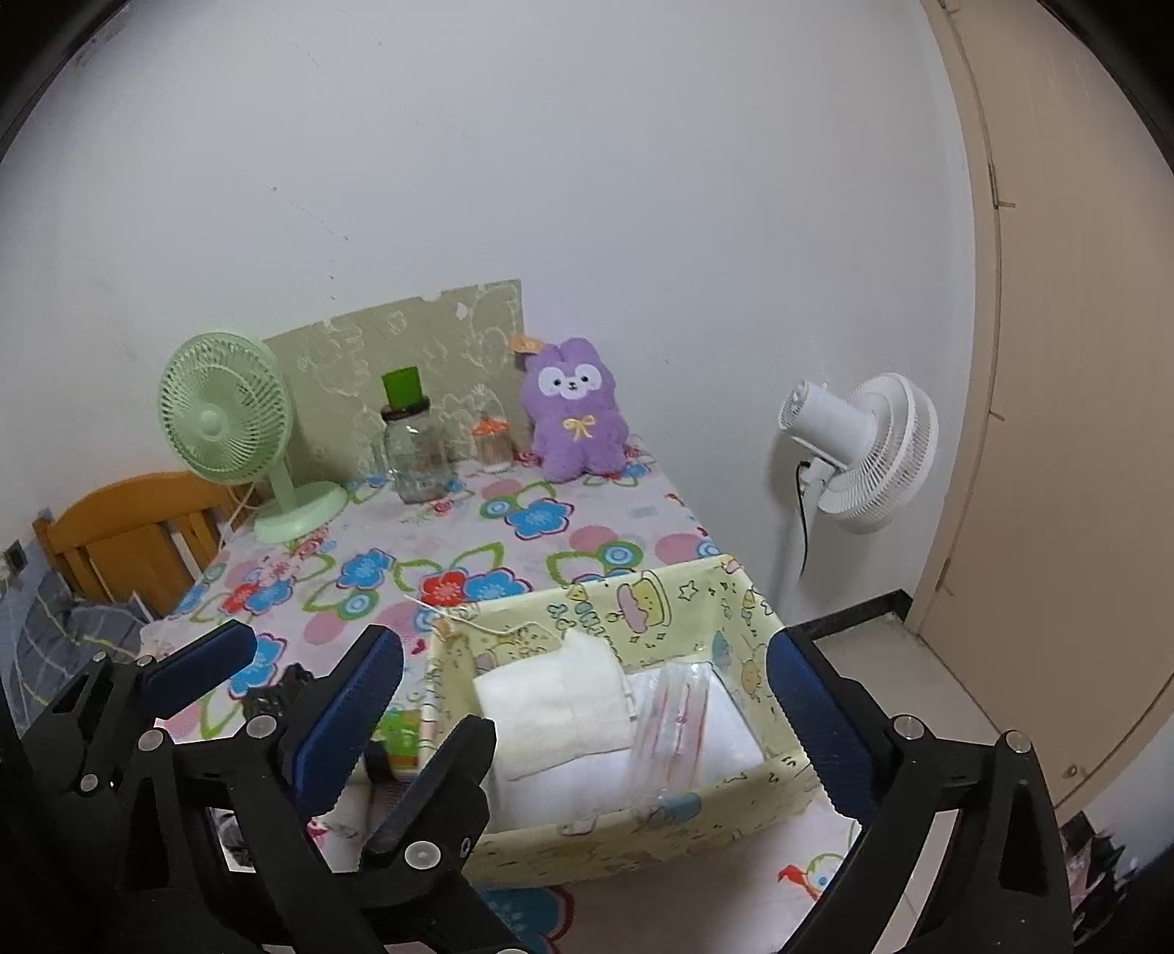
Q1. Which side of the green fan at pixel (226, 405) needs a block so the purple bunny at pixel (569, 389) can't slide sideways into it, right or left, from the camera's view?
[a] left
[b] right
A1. b

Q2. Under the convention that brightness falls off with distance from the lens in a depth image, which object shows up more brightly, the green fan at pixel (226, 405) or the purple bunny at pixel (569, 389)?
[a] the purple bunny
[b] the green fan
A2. b

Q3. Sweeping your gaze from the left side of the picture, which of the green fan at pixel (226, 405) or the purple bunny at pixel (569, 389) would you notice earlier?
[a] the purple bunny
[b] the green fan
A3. b

